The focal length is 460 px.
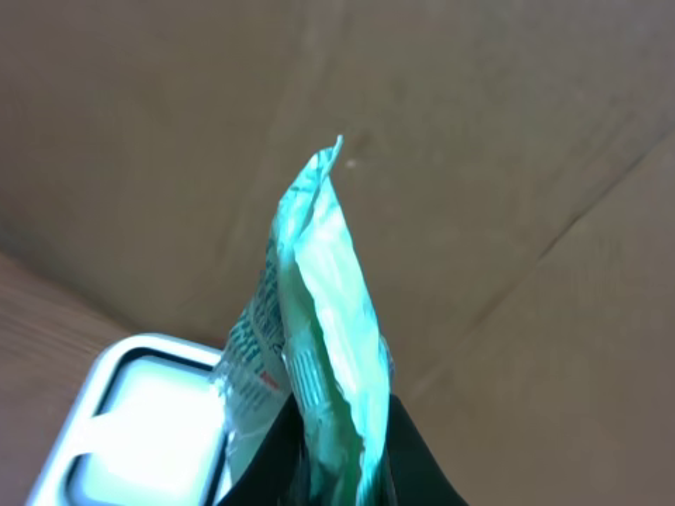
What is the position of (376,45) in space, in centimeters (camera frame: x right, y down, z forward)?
(1.6, -8.6, 18.9)

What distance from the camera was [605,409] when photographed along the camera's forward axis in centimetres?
24.0

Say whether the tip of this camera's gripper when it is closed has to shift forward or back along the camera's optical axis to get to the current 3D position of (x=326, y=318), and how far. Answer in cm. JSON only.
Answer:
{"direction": "back", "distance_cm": 2.2}

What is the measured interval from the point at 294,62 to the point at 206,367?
0.562ft

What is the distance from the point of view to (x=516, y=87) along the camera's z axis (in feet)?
0.574

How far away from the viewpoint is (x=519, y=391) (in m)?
0.257

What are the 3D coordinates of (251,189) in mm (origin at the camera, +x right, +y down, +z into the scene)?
(-48, -36, 256)

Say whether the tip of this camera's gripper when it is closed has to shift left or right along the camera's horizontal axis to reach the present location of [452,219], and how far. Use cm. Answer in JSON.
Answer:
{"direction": "right", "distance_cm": 5.2}

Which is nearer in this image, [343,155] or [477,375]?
[343,155]

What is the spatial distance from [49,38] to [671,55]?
0.997 ft

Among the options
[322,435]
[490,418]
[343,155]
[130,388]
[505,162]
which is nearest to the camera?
[322,435]

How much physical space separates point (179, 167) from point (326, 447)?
0.234 m

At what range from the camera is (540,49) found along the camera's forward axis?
165 millimetres

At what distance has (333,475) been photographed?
0.231 ft

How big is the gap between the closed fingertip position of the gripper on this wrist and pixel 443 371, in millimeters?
191

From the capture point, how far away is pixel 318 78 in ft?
0.677

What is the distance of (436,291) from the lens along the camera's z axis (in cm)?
24.3

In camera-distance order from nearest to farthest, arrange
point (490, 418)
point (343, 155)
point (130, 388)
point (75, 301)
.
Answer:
point (343, 155) → point (130, 388) → point (490, 418) → point (75, 301)

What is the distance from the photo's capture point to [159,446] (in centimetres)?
24.0

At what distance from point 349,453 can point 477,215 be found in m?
0.162

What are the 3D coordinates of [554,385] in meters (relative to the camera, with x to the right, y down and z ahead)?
(0.119, 0.073, 0.245)

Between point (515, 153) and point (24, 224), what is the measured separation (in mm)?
366

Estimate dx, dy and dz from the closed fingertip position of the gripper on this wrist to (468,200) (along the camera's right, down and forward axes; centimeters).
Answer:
(5.8, -5.9, 11.3)

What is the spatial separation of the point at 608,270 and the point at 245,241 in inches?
7.66

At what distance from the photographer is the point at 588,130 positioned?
172 mm

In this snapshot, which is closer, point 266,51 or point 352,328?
point 352,328

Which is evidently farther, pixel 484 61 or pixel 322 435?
pixel 484 61
